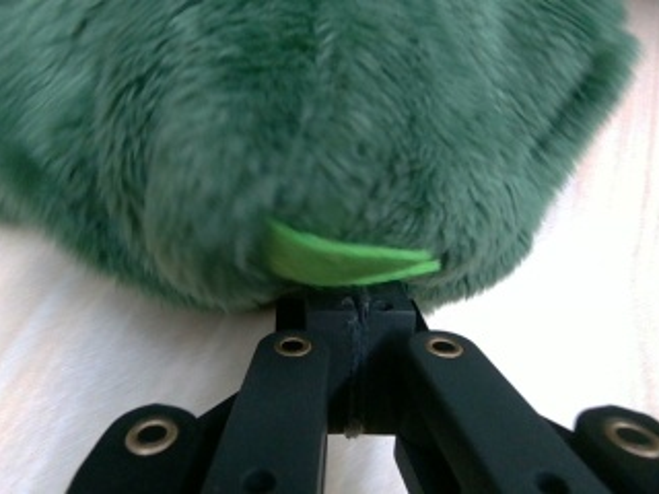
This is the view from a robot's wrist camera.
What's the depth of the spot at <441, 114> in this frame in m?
About 0.084 metres.
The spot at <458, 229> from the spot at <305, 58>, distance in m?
About 0.036 metres.
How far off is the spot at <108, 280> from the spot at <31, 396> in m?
About 0.031 metres.
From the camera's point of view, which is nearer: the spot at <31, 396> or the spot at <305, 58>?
The spot at <305, 58>.
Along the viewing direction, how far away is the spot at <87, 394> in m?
About 0.100 metres.
